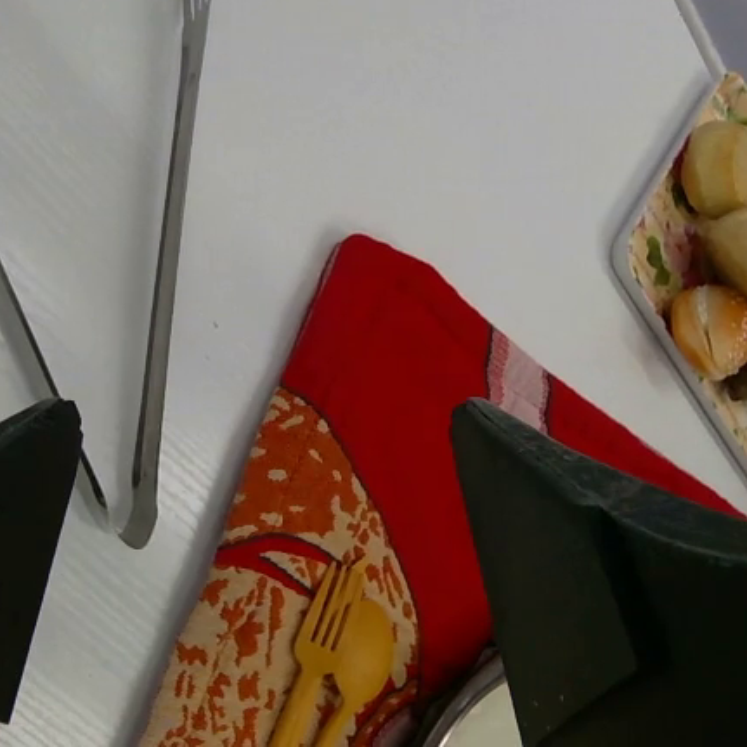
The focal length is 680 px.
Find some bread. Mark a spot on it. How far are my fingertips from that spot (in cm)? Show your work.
Where the fingertips would meet: at (264, 414), depth ~ 14.9 cm
Bread: at (714, 323), depth ~ 41.8 cm
Ahead = object depth - fingertip depth = 41.8 - 14.9 = 26.9 cm
Right of the fingertips ~ 27.0 cm
Down from the fingertips ~ -2.7 cm
Distance = sqrt(ahead**2 + right**2 + down**2) = sqrt(26.9**2 + 27.0**2 + (-2.7)**2) = 38.2 cm
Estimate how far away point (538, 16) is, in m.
0.41
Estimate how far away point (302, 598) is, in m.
0.30
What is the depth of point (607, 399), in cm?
43.0
